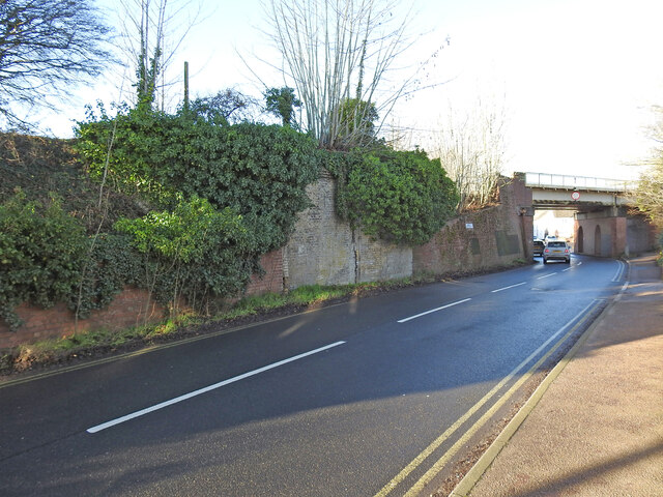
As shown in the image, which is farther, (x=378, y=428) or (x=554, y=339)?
(x=554, y=339)

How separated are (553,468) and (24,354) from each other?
7.52 m

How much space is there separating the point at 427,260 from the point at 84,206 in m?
15.7

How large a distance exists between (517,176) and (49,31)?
31.7 metres

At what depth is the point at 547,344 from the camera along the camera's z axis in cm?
817

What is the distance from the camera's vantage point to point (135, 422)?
485 centimetres

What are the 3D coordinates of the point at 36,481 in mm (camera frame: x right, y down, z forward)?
(-2452, 1943, 3709)

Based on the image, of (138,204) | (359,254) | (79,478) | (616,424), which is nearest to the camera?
(79,478)

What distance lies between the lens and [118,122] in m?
12.1

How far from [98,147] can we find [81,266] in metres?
5.18

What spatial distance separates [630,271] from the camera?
25344mm

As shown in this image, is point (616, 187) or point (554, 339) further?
point (616, 187)

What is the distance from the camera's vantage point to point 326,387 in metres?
5.88

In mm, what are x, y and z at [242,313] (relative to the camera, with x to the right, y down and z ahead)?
(-2216, 1620, 11156)

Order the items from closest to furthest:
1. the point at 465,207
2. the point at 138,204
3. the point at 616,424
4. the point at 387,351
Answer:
the point at 616,424 → the point at 387,351 → the point at 138,204 → the point at 465,207

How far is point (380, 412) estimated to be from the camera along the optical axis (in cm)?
502

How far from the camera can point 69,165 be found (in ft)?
41.3

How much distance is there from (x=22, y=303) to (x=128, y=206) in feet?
15.5

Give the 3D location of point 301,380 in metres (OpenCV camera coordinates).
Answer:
(-0.41, 1.83, 6.19)

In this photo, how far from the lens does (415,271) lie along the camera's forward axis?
834 inches

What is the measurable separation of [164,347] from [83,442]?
391 centimetres

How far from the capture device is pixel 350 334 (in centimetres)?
906

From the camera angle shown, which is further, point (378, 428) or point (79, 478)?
point (378, 428)
